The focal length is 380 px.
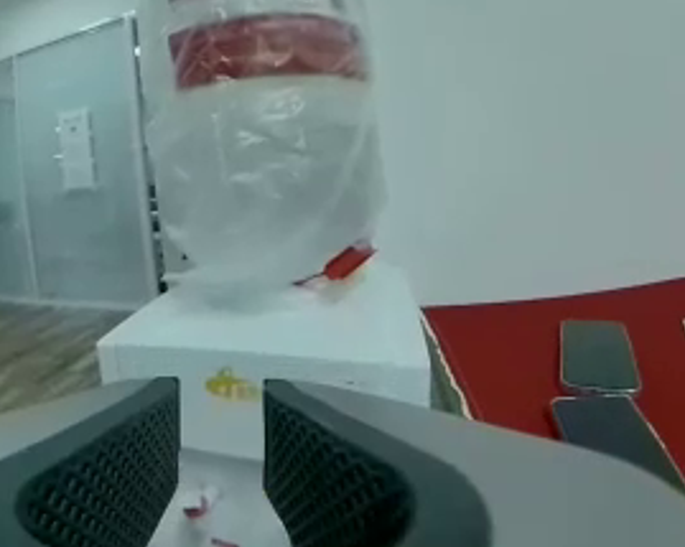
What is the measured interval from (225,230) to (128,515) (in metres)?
0.260

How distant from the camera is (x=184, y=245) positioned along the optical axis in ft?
1.147

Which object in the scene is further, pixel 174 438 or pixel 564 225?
pixel 564 225

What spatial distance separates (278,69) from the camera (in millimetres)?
278

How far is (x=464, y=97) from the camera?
53.5 cm

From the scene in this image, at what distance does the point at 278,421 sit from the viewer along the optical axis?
0.333 feet

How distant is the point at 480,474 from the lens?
71 mm

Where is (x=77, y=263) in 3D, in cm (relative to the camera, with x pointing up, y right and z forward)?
(0.1, -199.4, 251.0)

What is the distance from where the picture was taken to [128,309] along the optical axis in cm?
258.9

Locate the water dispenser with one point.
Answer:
(261, 347)

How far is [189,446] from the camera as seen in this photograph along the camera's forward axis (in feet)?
1.089

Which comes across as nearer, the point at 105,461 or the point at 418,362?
the point at 105,461

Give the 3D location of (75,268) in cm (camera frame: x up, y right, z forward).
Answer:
(-4.1, -202.7, 252.4)

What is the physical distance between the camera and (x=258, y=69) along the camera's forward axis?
0.273 metres

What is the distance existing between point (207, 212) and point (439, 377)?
0.305 m

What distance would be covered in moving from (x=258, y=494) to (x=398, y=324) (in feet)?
0.691

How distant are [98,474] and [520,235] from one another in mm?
616

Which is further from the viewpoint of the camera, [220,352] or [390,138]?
[390,138]
